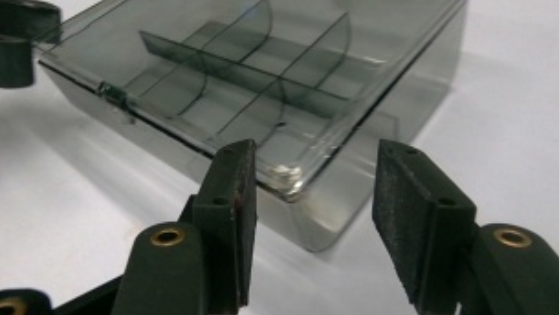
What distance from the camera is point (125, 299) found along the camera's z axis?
55mm

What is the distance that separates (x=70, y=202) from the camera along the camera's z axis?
0.203 meters

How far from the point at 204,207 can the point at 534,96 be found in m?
0.173

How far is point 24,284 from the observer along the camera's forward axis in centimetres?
17.5

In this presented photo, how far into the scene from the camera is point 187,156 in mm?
154

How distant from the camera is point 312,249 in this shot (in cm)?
14.3

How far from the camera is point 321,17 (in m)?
0.227

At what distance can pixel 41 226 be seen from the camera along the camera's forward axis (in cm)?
19.7

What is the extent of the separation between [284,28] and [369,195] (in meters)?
0.137

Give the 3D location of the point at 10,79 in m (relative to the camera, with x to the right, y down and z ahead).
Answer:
(-0.123, -0.036, 0.182)

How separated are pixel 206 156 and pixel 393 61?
0.076 m

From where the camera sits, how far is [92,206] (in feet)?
0.650

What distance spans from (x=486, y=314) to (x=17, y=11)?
0.263 meters

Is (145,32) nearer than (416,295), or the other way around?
(416,295)

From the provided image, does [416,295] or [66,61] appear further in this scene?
[66,61]

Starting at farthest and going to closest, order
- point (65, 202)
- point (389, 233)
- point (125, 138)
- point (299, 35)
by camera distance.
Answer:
point (299, 35), point (125, 138), point (65, 202), point (389, 233)

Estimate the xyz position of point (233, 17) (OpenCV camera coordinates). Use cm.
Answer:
(-3.2, -9.8, 27.8)

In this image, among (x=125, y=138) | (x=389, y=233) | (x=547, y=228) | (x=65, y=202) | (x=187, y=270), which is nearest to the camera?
(x=187, y=270)

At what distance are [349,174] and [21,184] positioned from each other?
0.187 m

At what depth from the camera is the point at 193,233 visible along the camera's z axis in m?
0.070

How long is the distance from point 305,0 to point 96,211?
0.519 ft

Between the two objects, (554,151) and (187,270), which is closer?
(187,270)

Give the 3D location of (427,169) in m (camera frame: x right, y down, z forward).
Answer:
(0.032, 0.003, 0.084)
